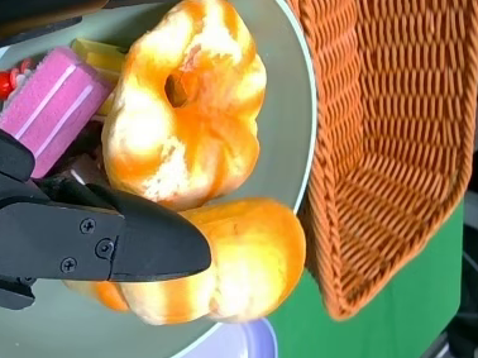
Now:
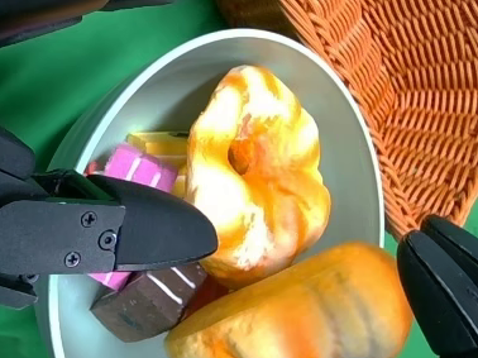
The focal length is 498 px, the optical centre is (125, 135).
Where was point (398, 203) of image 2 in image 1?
[333, 267]
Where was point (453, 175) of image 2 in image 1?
[386, 244]
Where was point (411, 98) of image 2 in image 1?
[375, 161]
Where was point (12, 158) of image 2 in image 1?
on the gripper
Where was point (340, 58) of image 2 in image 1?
[326, 141]
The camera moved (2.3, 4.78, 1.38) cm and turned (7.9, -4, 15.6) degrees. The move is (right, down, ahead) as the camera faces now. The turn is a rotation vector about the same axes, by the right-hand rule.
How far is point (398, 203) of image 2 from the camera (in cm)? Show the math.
Match in image 1: (333, 267)
Lens distortion: small
Without the rotation = (333, 267) rotated by (-7.9, 4, -15.6) degrees = (424, 277)
Disparity in y = 277 − 203 = 74 px
Pixels from centre = 277 − 135 = 142 px
Depth = (focal length × move down − pixels from centre × move ahead) ÷ disparity = (498 × 4.78 − 142 × 1.38) ÷ 74 = (2380.44 − 195.96) ÷ 74 = 2184.48 ÷ 74 = 29.5 cm
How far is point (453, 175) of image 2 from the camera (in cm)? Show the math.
Match in image 1: (386, 244)
Lens distortion: too large to triangulate
Depth by eye ≈ 35.8 cm
